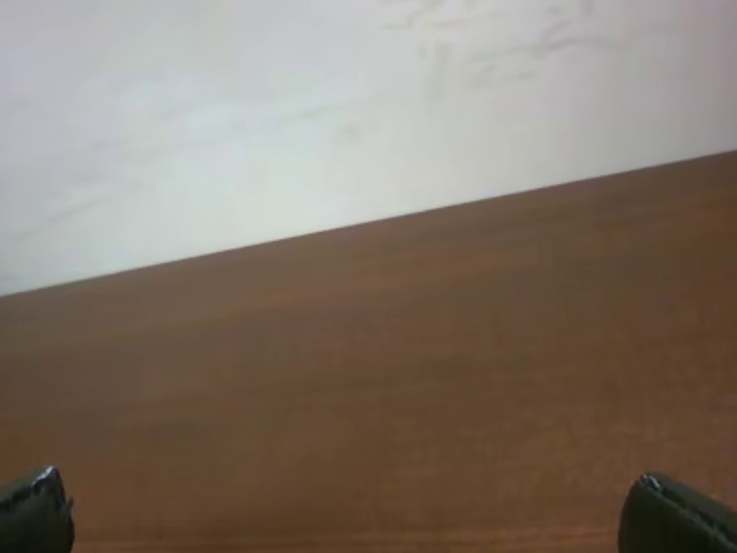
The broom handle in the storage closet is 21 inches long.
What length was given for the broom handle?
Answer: The broom handle is 21 inches long.
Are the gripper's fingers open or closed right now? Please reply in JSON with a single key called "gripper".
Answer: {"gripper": "open"}
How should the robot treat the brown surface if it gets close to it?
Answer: Approach slowly and avoid scratching it.
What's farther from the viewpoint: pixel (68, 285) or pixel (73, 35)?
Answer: pixel (68, 285)
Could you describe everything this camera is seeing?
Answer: A smooth brown surface that looks like wood fills most of the view, with a pale, whitish area with faint grey marks above it. The boundary between them slants upward to the right. Two dark fingertips poke in at the bottom left and bottom right corners, and nothing lies between them.
